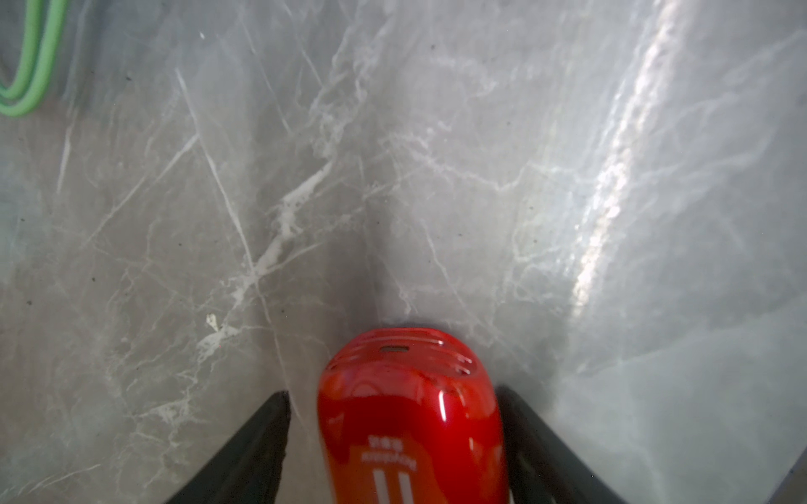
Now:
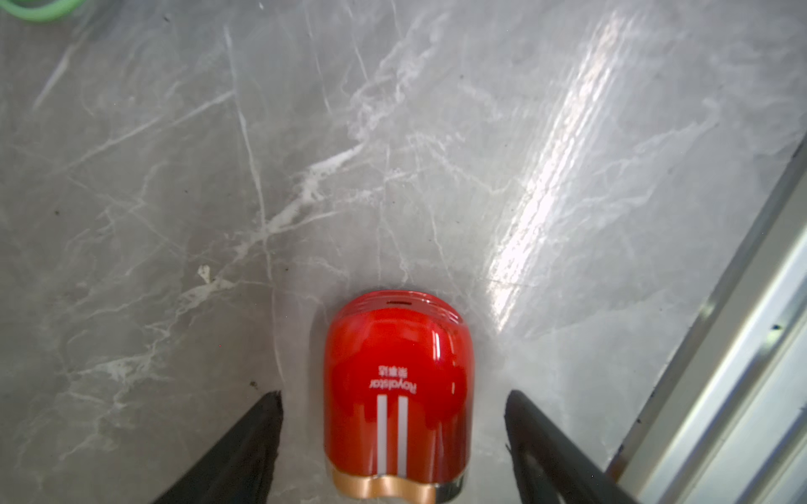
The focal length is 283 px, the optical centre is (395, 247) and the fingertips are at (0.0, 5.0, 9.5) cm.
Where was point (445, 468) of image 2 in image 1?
out of view
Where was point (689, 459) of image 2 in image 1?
out of view
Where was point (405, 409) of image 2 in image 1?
[408, 487]
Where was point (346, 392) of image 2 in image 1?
[339, 462]
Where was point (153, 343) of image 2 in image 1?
[186, 389]
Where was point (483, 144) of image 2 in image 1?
[477, 128]
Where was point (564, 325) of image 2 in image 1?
[636, 354]
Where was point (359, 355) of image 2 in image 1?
[346, 422]
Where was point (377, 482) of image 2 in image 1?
out of view
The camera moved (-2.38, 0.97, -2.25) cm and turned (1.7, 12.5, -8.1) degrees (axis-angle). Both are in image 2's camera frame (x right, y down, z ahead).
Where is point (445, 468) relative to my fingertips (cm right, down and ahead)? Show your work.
Same point in image 1: out of view, so can't triangulate
Estimated depth ~ 9.4 cm
Right of the camera ~ 1.7 cm
Down from the camera ~ 6.9 cm
Offset = (right, down, depth) - fingertips = (1.7, 6.9, 9.4) - (0.0, 5.0, 9.5) = (1.7, 1.9, -0.1) cm
Is that point where the fingertips would close? maybe
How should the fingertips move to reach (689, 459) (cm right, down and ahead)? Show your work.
Same point in image 1: out of view, so can't triangulate
Estimated depth ~ 12.5 cm
Right of the camera ~ 13.0 cm
Down from the camera ~ 8.8 cm
Offset = (right, down, depth) - fingertips = (13.0, 8.8, 12.5) - (0.0, 5.0, 9.5) = (13.0, 3.8, 3.0) cm
Is that point where the fingertips would close? no
